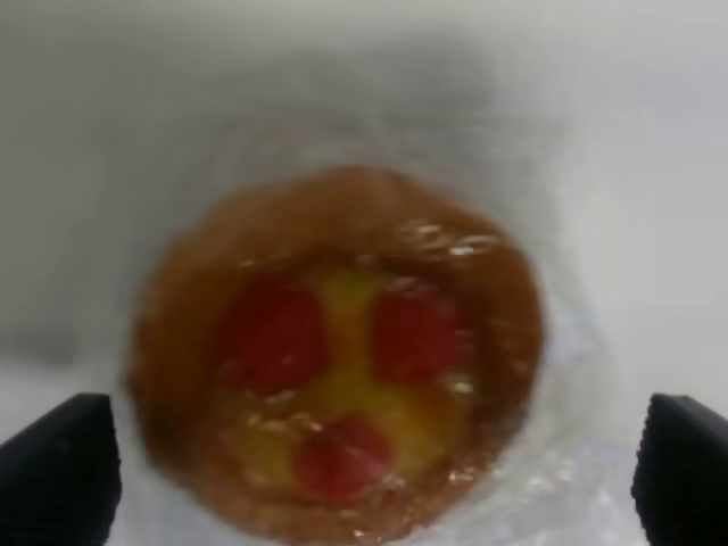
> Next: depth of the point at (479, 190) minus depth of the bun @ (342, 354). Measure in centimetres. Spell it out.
two centimetres
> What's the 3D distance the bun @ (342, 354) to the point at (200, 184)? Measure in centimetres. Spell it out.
four centimetres
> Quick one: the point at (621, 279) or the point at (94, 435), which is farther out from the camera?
the point at (621, 279)
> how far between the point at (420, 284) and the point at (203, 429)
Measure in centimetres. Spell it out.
five centimetres
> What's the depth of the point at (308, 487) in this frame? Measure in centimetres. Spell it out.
twelve centimetres
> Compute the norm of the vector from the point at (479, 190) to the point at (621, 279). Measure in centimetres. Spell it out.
four centimetres
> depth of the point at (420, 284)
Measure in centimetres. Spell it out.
twelve centimetres
